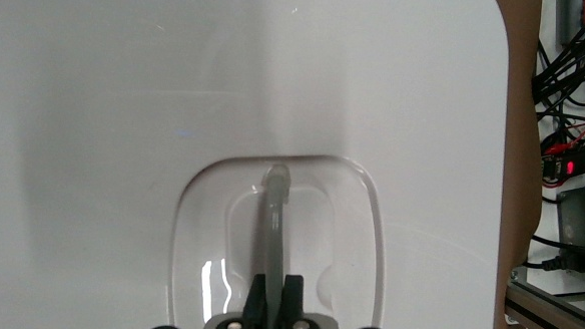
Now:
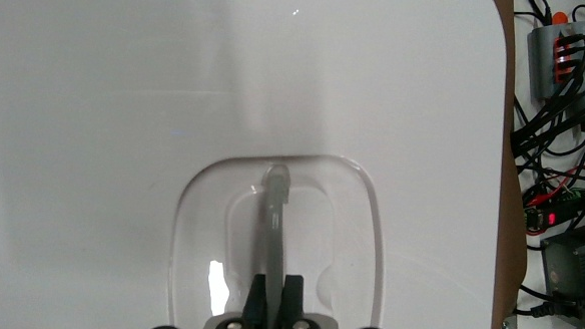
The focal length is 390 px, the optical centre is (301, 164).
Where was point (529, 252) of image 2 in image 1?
[544, 204]
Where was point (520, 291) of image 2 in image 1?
[532, 242]
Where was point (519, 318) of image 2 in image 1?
[529, 271]
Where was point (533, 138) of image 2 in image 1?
[554, 84]
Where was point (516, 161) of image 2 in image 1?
[536, 108]
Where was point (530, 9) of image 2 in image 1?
out of view
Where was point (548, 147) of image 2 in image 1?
[570, 96]
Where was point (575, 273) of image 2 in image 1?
out of view
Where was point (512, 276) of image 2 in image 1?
[525, 224]
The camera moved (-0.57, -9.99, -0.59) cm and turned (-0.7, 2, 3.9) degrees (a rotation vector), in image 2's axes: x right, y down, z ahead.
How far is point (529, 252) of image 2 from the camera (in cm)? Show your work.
Same point in image 1: (544, 204)
Lens distortion: small
Without the rotation = (544, 204) rotated by (0.7, -2, -3.9) degrees = (527, 183)
Parallax in y = 183 - 252 = -69 px
Pixels from centre = 183 - 164 = 19 px
Depth = (focal length * move down - pixels from centre * move ahead) / parallax = (390 * (-9.99) - 19 * (-0.59)) / (-69) = (-3896.1 - (-11.21)) / (-69) = -3884.89 / (-69) = 56.3 cm
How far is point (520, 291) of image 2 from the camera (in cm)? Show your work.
Same point in image 1: (532, 242)
Lens distortion: small
Without the rotation = (532, 242) rotated by (0.7, -2, -3.9) degrees = (518, 220)
Parallax in y = 220 - 291 = -71 px
Pixels from centre = 220 - 164 = 56 px
Depth = (focal length * move down - pixels from centre * move ahead) / parallax = (390 * (-9.99) - 56 * (-0.59)) / (-71) = (-3896.1 - (-33.04)) / (-71) = -3863.06 / (-71) = 54.4 cm
